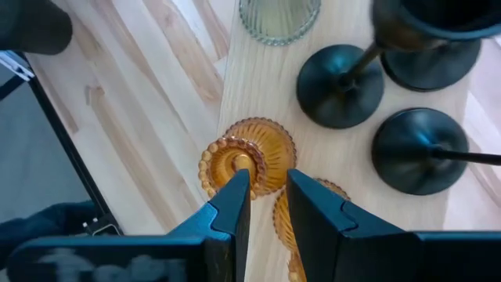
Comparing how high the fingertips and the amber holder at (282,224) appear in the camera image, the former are higher.
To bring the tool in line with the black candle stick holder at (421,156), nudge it right.
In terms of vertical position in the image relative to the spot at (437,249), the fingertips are further up.
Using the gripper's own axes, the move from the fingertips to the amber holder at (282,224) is 16 mm right, 81 mm down and 76 mm forward.
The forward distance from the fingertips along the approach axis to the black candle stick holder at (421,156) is 70 mm.
